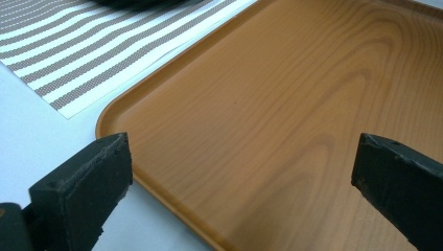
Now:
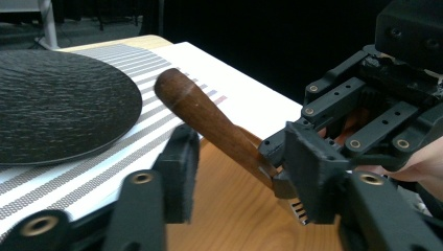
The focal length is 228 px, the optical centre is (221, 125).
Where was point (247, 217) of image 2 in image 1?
[339, 32]
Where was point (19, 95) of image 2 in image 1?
out of view
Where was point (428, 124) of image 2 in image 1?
out of view
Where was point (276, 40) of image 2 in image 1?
out of view
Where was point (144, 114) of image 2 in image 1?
out of view
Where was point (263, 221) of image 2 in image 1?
[356, 35]
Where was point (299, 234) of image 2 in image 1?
[396, 44]
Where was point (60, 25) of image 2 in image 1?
out of view
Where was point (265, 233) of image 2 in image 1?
[360, 42]
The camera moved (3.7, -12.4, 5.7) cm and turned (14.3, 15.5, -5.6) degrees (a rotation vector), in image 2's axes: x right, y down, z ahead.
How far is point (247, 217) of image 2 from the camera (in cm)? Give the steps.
Match in image 1: (339, 32)
Lens distortion: small
With the camera's turn undone = (339, 32) rotated by (-14.3, -15.5, 5.6) degrees = (269, 106)
Shift in y = 106 − 217 = -111 px
Pixels from centre = 106 − 125 = -19 px
Depth = (focal length × move down − pixels from centre × move ahead) / shift = (228 × (-12.4) − (-19) × 5.7) / (-111) = (-2827.2 − (-108.3)) / (-111) = -2718.9 / (-111) = 24.5 cm
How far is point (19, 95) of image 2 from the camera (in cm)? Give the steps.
Match in image 1: out of view, so can't triangulate
Depth by eye ≈ 26.7 cm
